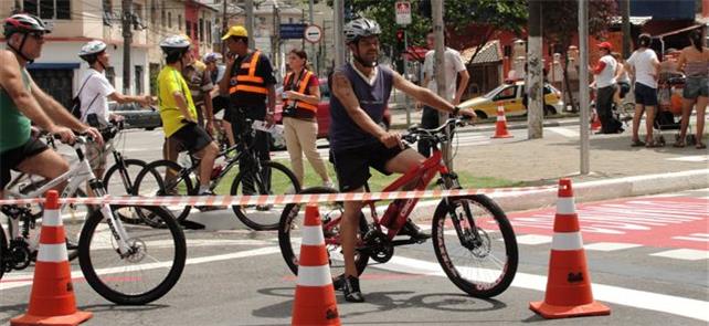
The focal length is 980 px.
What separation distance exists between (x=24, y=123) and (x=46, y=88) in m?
43.5

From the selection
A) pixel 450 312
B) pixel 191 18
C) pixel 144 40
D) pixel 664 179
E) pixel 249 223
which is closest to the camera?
pixel 450 312

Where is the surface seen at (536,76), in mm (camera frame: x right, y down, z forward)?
(3561, -1688, 19234)

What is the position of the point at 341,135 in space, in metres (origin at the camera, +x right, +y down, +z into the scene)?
(-0.08, -0.18, 6.36)

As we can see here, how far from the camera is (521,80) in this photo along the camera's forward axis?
1403 inches

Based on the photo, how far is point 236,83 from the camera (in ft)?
33.8

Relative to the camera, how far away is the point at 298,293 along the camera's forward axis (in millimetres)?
5004

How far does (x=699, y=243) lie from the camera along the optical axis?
7.90 m

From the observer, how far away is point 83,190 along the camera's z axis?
26.7 ft

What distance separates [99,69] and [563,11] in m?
27.6

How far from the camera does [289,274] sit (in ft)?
23.4

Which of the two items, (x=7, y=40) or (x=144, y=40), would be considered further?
(x=144, y=40)

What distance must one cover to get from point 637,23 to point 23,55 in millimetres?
41620

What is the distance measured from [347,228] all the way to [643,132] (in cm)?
1358

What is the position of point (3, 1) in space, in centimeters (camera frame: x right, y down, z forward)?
(-1663, -764, 4653)

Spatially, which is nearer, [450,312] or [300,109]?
[450,312]

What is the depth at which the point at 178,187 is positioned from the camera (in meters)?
9.77

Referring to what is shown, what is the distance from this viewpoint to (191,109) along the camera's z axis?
31.8ft

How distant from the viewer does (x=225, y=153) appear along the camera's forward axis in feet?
32.0

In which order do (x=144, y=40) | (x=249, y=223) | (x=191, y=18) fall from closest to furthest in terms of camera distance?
1. (x=249, y=223)
2. (x=144, y=40)
3. (x=191, y=18)

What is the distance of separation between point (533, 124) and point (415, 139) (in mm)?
13295

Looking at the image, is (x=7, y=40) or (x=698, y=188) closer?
(x=7, y=40)

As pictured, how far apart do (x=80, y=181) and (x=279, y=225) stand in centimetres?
154
